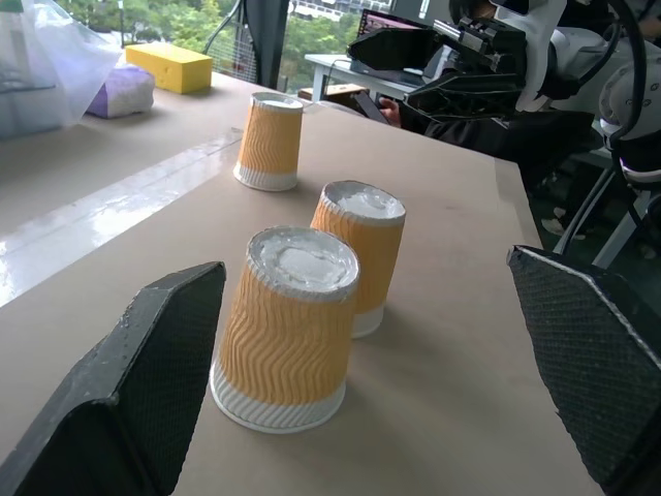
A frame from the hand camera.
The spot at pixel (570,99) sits 34.1 cm from the camera.
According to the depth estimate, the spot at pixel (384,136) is 68.8 cm from the camera.
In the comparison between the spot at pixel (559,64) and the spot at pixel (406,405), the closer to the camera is the spot at pixel (406,405).
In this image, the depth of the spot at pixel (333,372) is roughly 19.8 cm.
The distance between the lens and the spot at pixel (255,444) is 19.1 cm.
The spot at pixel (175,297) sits 7.3 cm from the camera.
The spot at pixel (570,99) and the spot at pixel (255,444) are 35.6 cm apart.
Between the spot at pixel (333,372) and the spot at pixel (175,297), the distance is 13.8 cm.
